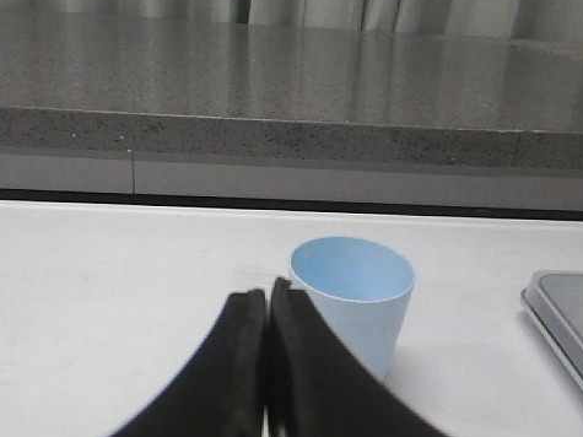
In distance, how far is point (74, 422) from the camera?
1.101 feet

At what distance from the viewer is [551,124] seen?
0.594 meters

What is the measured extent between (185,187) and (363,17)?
676 mm

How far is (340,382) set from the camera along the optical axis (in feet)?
0.261

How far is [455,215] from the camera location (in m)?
0.629

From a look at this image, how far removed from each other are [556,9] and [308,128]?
0.837 m

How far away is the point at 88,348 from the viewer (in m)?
0.392

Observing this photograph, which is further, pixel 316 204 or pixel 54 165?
pixel 316 204

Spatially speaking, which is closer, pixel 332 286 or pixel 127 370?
pixel 127 370

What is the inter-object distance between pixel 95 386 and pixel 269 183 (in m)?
0.286

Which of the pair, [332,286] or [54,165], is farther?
[54,165]

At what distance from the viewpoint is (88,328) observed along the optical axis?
40.9cm

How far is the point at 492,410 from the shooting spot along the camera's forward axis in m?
0.376

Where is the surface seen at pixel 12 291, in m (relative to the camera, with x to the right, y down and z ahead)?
(-0.204, 0.053, 0.440)

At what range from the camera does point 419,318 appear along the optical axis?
1.496 ft

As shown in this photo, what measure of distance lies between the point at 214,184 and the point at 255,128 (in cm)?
7.7

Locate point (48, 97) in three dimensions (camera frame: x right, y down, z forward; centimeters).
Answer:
(-23.0, -11.4, 56.2)
